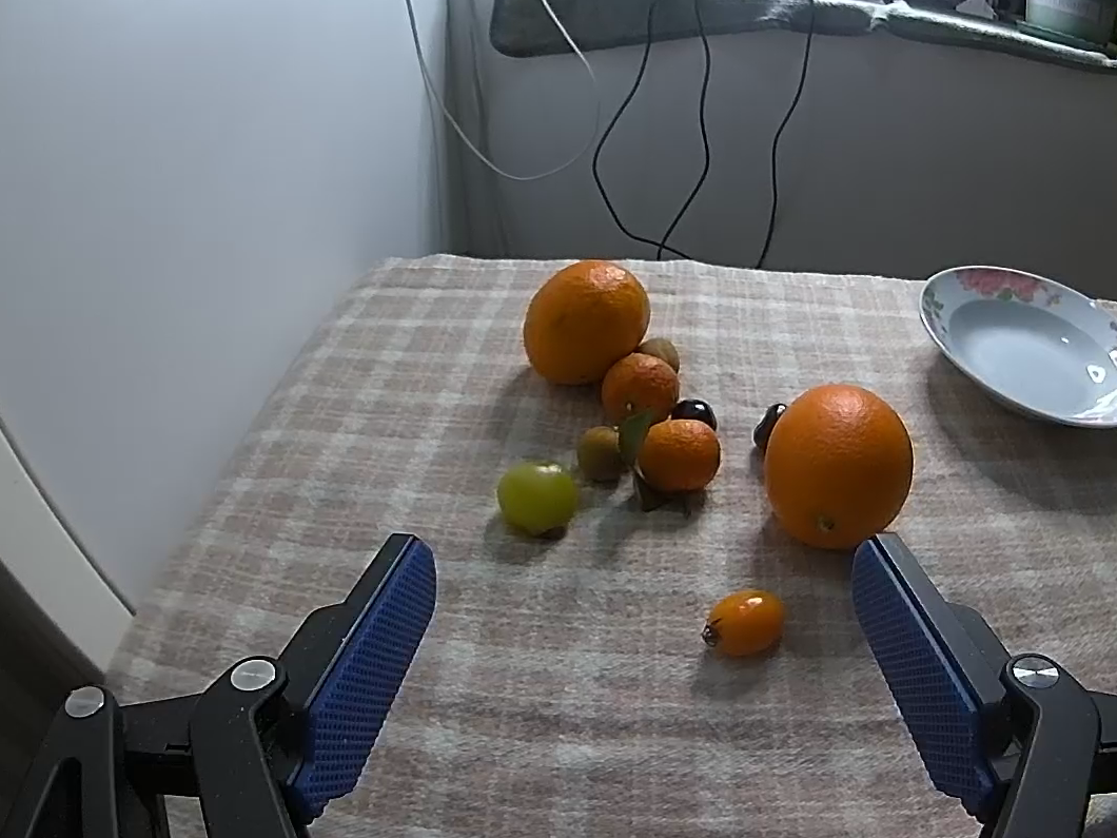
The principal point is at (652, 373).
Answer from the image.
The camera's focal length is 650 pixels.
pos of the small orange kumquat relative to cam, x right, y down, z forward, in mm -> (36, 92, 220)
